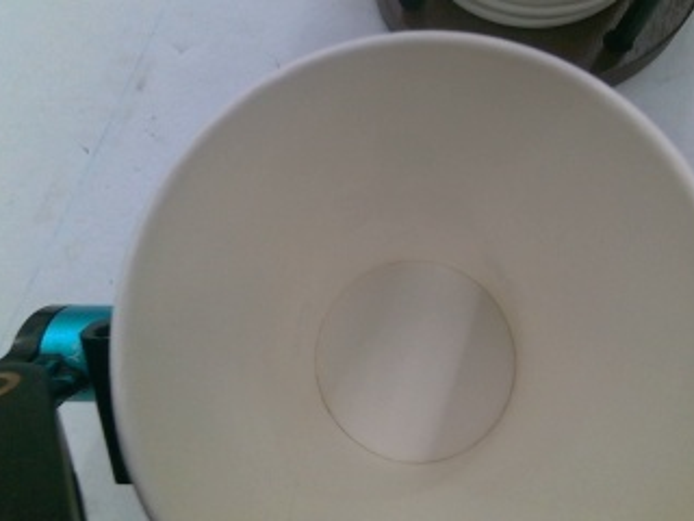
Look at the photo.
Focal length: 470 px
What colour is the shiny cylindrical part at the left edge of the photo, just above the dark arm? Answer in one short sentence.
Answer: It is teal blue.
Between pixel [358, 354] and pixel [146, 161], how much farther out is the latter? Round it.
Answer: 3cm
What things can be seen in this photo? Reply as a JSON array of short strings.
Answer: ["large round cup or bowl seen from above", "dark mechanical part with a teal piece", "round brown base with dark posts", "stacked round items on the base", "pale tabletop"]
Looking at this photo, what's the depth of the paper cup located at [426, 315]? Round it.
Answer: 13cm
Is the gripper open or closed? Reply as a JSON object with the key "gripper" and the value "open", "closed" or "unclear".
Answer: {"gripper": "unclear"}
